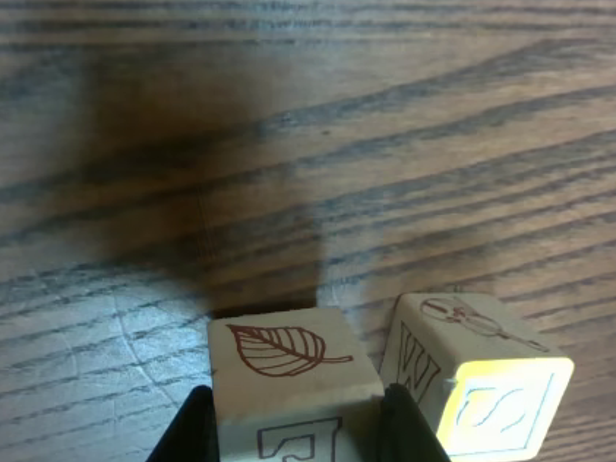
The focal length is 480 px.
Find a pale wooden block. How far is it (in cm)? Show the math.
Pixel: (297, 389)
Edges: (217, 416), (378, 403)
Size in pixels = √((378 - 217)² + (416 - 403)²) = 162 px
True size ≈ 2.8 cm
Depth = focal length · true size / size in pixels = 480 · 2.8 / 162 = 8.3 cm
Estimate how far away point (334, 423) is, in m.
0.083
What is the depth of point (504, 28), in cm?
10.3
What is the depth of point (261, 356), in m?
0.093
